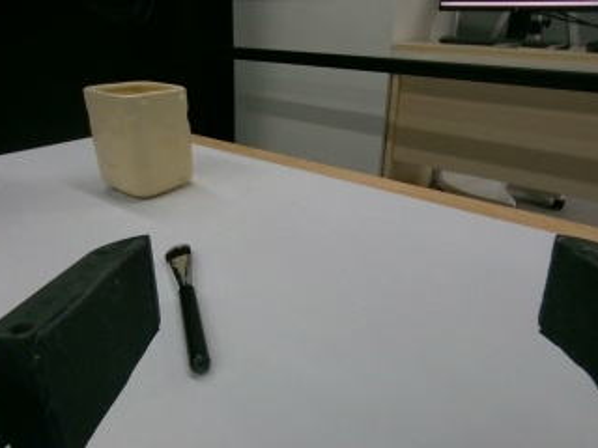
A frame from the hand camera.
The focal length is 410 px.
Seen from the camera, the cup lies at a depth of 391 mm.
A gripper closing on the cup needs an opening of about 97 mm.
